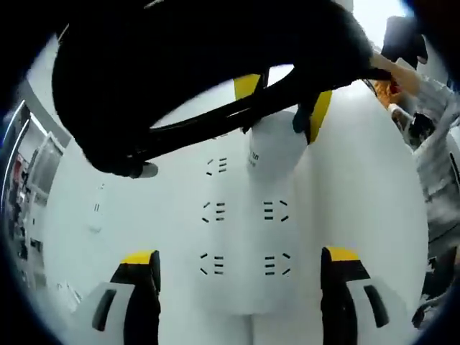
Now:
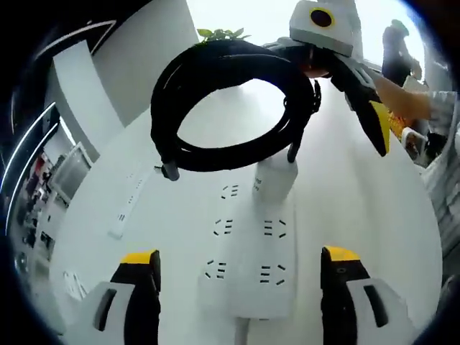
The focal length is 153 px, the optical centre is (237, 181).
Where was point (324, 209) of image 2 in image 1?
[322, 183]
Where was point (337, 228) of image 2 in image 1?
[336, 204]
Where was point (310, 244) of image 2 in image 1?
[311, 222]
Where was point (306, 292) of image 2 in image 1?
[309, 275]
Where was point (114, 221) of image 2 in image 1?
[90, 213]
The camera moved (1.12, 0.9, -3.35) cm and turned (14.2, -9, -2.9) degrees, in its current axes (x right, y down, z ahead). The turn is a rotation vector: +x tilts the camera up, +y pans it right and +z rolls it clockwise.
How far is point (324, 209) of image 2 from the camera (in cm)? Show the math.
In image 1: (322, 183)
Lens distortion: too large to triangulate
Estimated depth ≈ 16.7 cm
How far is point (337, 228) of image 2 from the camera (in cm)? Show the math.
In image 1: (336, 204)
Lens distortion: too large to triangulate
Estimated depth ≈ 14.7 cm
